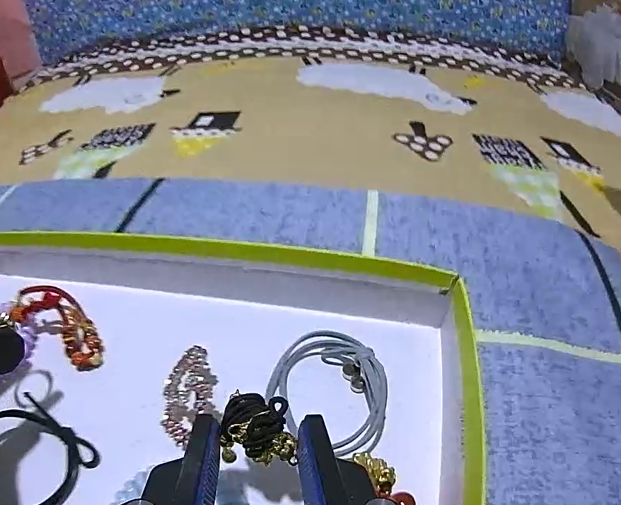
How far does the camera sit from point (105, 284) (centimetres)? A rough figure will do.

21

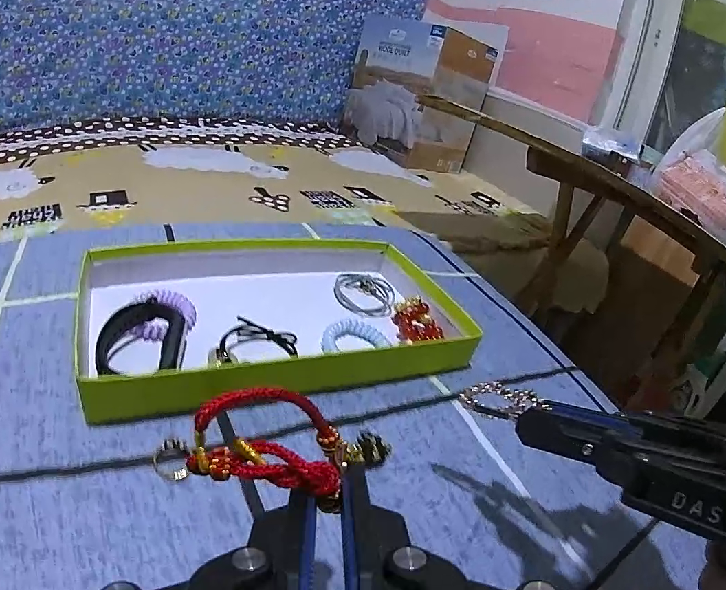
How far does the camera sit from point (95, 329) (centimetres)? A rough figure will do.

25

